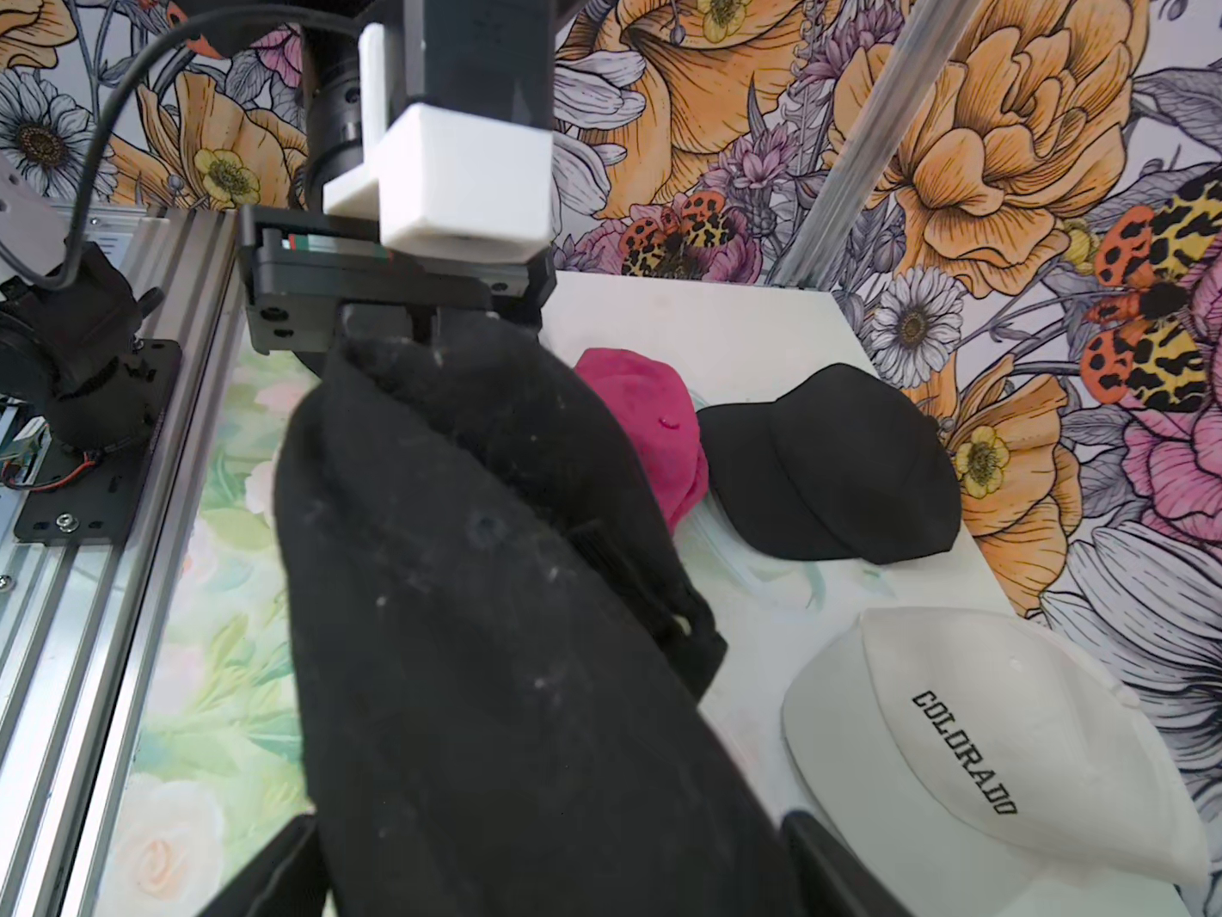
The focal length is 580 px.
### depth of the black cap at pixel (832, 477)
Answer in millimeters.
517 mm

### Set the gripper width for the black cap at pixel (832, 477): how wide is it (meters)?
0.193 m

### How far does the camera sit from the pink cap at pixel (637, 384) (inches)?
19.6 in

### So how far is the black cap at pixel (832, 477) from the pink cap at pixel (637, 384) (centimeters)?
19.4 cm

